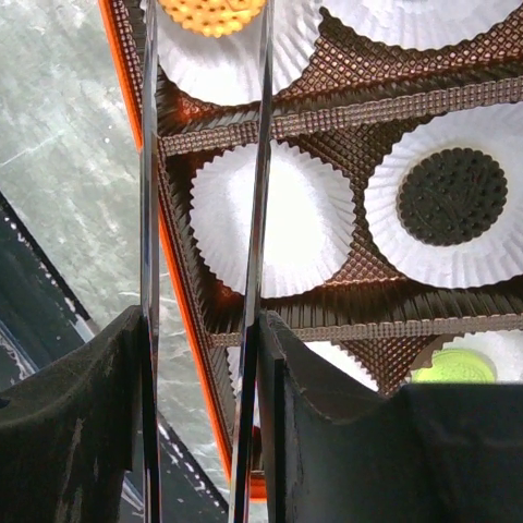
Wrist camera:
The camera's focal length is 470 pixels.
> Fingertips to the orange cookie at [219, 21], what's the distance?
11.5 cm
